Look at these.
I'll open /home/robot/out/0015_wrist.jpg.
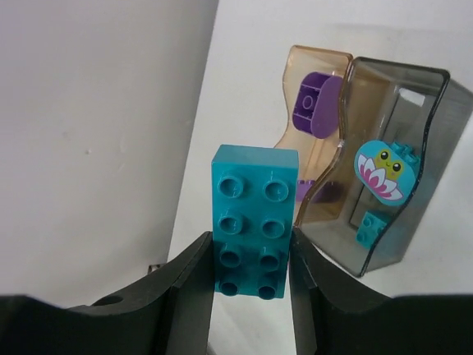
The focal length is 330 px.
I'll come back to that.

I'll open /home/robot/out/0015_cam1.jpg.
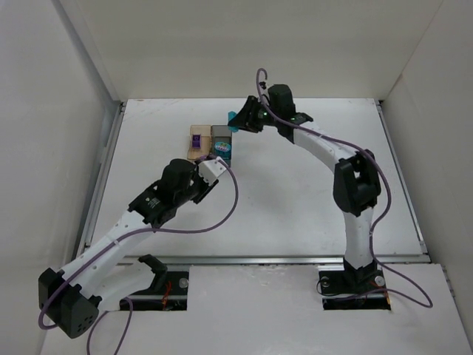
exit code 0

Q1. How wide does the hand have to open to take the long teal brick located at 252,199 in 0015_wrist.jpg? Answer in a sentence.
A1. I'd say 0.030 m.

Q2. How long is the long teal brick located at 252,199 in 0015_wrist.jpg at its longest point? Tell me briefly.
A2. 0.063 m.

